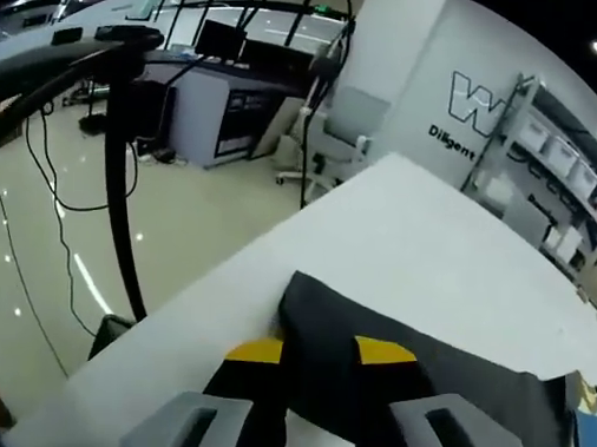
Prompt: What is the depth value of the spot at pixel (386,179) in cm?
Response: ~49.6cm

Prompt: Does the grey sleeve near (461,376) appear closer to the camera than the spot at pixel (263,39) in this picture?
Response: yep

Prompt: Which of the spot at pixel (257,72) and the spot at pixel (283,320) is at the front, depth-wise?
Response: the spot at pixel (283,320)

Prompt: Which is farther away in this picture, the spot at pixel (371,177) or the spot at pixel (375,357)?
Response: the spot at pixel (371,177)

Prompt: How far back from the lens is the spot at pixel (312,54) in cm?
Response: ~240.7cm

